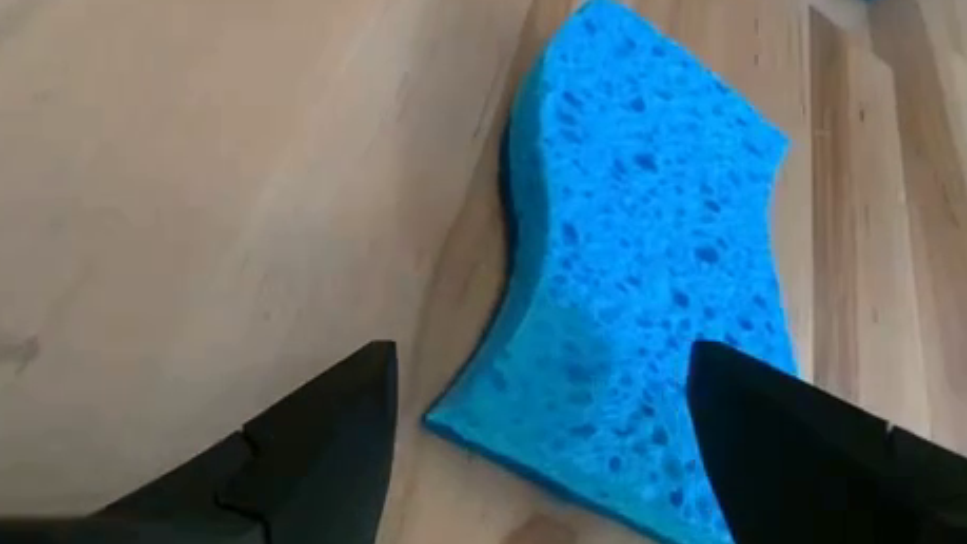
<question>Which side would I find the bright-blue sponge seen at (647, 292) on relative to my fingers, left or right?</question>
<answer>right</answer>
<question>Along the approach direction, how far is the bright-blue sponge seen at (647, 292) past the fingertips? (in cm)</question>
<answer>2.0 cm</answer>
